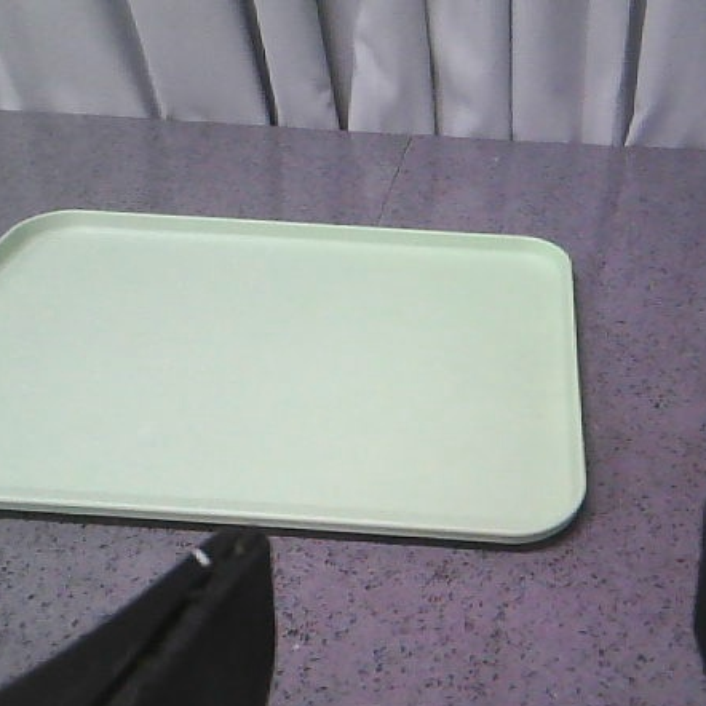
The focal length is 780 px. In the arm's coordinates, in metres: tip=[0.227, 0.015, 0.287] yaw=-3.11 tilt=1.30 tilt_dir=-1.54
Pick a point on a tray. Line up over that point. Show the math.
Tray: pixel (350, 379)
Going straight down, the gripper lands: below the picture
Gap right in the picture ≈ -0.068 m
Gap up in the picture ≈ 0.262 m
Picture right, in the arm's axes = (cos(yaw), sin(yaw)) = (cos(-3.11), sin(-3.11)) = (-1.000, -0.032)
Picture up, in the arm's axes = (-sin(yaw), cos(yaw)) = (0.032, -1.000)
Move = gap right · picture right + gap up · picture up = -0.068 · (-1.000, -0.032) + 0.262 · (0.032, -1.000) = (0.076, -0.260) m
Goal = tip + move = (0.227, 0.015) + (0.076, -0.260) = (0.303, -0.245) m
Length of the move = √(0.076² + (-0.260)²) = 0.271 m
Lined up already (within 0.02 m)? 0.271 ≥ 0.02, so no
